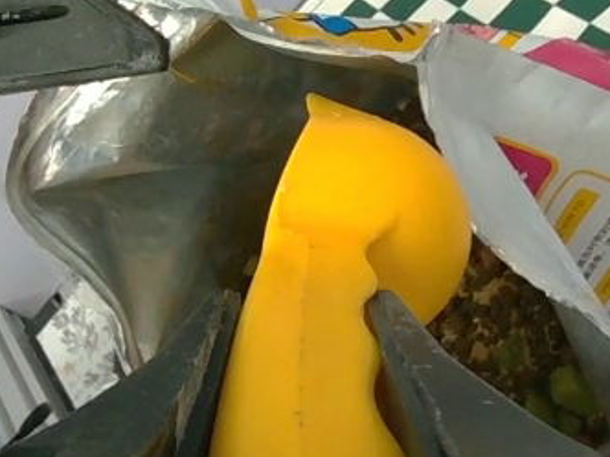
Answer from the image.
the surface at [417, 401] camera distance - 0.09 m
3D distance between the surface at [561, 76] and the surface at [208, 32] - 0.11 m
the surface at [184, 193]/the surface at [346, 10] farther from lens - the surface at [346, 10]
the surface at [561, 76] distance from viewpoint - 0.24 m
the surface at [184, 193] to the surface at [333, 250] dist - 0.15 m
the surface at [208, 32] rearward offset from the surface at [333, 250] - 0.11 m
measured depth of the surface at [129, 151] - 0.28 m
